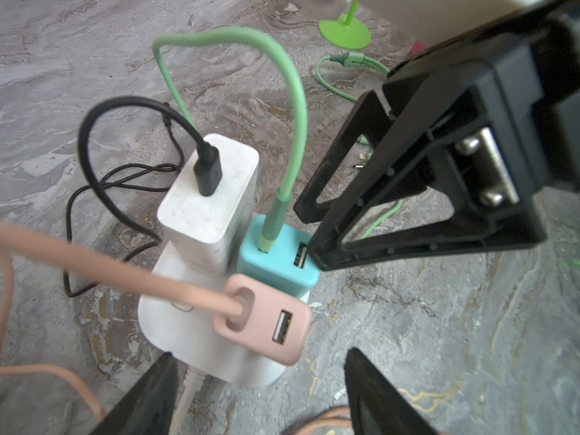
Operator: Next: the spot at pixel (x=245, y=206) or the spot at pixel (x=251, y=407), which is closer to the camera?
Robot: The spot at pixel (x=245, y=206).
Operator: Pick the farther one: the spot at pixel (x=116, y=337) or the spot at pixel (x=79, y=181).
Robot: The spot at pixel (x=79, y=181).
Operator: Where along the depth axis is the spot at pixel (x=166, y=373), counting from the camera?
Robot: 7.7 cm.
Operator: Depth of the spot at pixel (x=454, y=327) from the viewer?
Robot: 20.8 cm.
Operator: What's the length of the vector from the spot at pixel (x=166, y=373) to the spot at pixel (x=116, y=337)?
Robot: 10.5 cm.
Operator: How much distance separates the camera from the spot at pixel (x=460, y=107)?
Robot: 8.7 cm.
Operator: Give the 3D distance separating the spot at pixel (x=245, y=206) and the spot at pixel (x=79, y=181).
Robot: 16.4 cm.
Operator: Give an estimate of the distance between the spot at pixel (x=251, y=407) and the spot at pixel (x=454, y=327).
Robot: 16.5 cm.
